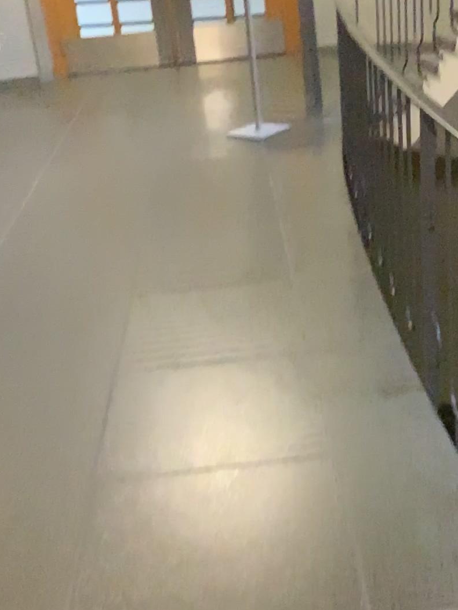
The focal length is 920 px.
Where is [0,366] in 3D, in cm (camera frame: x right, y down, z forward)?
(-81, 22, 332)

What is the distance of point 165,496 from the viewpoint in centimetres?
250

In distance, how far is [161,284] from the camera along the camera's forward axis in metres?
3.88

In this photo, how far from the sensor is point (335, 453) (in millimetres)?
2596

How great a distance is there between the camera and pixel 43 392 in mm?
3115

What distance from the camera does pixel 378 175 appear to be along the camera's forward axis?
11.9ft

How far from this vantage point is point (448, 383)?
8.05 feet

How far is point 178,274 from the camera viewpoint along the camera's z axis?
395 cm

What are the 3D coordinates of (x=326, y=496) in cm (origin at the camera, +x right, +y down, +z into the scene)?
(26, 51, 242)

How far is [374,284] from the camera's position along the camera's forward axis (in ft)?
12.1

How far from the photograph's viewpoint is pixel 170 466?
2.63 m

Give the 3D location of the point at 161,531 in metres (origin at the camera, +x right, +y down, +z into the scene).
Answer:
(-0.17, 0.58, 2.37)
